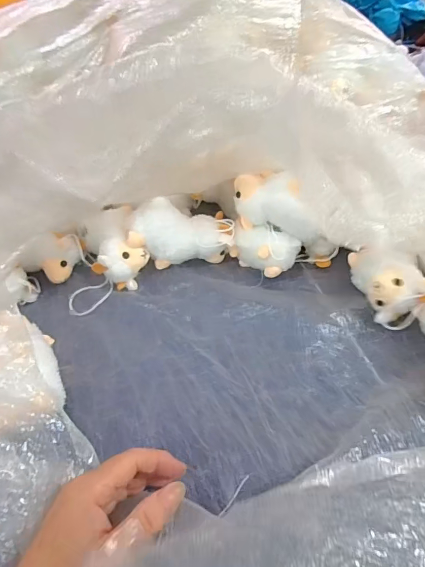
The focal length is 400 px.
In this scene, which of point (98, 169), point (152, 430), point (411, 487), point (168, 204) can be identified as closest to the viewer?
point (411, 487)

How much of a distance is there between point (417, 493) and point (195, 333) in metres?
0.243

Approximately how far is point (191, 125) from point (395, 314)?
0.908 ft

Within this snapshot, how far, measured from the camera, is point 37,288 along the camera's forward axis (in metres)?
0.484

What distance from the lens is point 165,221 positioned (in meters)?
0.459

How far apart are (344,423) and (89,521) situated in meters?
0.227

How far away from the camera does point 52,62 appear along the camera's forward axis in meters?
0.515

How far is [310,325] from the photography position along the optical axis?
42.8 cm

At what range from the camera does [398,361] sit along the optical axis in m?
0.416

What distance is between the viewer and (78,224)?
51.3 cm

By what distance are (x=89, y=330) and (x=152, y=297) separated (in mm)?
82

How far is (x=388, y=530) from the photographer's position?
0.903ft

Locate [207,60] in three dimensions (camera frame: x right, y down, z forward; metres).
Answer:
(-0.004, -0.190, 0.342)

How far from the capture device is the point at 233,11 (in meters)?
0.477

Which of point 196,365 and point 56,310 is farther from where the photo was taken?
point 56,310

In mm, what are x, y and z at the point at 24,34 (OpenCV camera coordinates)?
(-242, -320, 516)

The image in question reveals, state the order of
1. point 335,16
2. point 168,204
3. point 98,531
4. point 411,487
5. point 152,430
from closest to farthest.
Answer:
point 98,531 → point 411,487 → point 152,430 → point 168,204 → point 335,16

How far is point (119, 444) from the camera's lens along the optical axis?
348 millimetres

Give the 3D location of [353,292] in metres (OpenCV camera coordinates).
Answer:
(0.166, 0.010, 0.476)

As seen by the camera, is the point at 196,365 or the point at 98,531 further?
the point at 196,365

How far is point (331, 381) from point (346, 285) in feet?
0.449

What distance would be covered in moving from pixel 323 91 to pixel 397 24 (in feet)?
6.449

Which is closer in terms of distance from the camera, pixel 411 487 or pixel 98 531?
pixel 98 531
